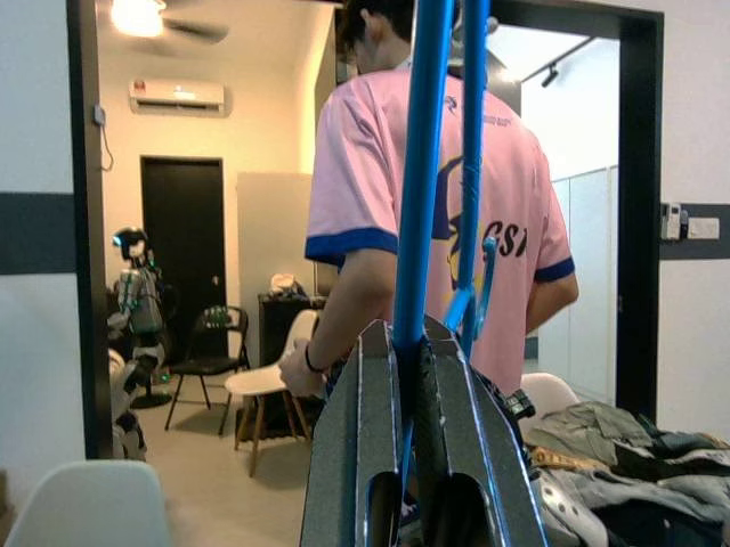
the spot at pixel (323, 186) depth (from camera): 30 inches
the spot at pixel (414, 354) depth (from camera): 4 inches
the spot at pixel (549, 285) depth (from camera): 35 inches
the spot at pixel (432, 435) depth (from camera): 3 inches
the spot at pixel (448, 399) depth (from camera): 3 inches
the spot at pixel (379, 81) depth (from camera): 32 inches
